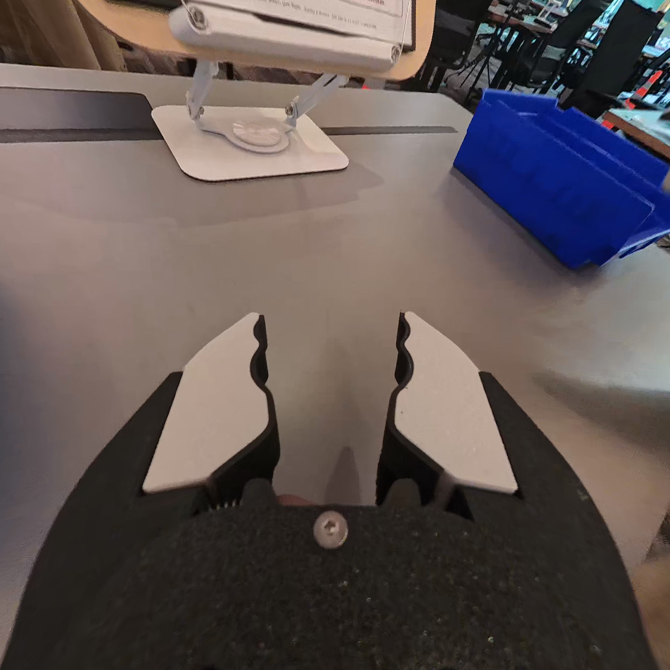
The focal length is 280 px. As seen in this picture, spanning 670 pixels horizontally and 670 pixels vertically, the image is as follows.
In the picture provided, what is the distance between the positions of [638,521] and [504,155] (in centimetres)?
45.3

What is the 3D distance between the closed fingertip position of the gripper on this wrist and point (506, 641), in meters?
0.120

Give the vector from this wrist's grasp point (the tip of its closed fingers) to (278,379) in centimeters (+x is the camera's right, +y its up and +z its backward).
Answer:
(-4.1, -4.3, -6.7)

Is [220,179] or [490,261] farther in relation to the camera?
[490,261]

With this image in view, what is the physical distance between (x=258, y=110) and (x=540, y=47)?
347.6 cm

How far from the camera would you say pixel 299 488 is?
17.6cm

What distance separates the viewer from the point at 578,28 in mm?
2394

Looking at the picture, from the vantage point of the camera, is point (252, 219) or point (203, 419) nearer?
point (203, 419)

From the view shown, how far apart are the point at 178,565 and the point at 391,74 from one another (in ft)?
1.407

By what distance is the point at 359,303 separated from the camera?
27.0 centimetres

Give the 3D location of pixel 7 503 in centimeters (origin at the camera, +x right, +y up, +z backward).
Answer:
(-16.5, -8.5, -14.2)

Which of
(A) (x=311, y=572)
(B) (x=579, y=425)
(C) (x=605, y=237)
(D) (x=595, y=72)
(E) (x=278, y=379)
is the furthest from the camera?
(D) (x=595, y=72)

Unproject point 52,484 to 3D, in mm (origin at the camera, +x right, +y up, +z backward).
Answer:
(-151, -80, -150)

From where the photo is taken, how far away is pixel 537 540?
51 mm

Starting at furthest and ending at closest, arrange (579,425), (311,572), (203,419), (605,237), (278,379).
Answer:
(605,237)
(579,425)
(278,379)
(203,419)
(311,572)

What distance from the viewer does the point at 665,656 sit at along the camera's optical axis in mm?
178

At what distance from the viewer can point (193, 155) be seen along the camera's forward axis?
0.329 metres

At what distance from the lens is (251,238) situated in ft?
0.928

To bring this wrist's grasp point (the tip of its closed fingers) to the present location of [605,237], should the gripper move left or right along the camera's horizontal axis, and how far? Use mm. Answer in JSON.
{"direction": "right", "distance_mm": 335}

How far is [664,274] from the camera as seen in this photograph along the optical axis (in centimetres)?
45.2

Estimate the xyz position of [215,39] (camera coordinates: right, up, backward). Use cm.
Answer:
(-8.8, 21.8, -20.8)

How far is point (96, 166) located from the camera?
11.28 inches

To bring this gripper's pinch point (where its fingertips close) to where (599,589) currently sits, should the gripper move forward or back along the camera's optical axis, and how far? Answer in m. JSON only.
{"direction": "back", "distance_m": 0.098}

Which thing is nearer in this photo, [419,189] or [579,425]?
[579,425]

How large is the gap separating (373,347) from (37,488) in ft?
0.739

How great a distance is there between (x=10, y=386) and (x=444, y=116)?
81.2 cm

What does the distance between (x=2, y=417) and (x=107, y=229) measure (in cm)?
16.5
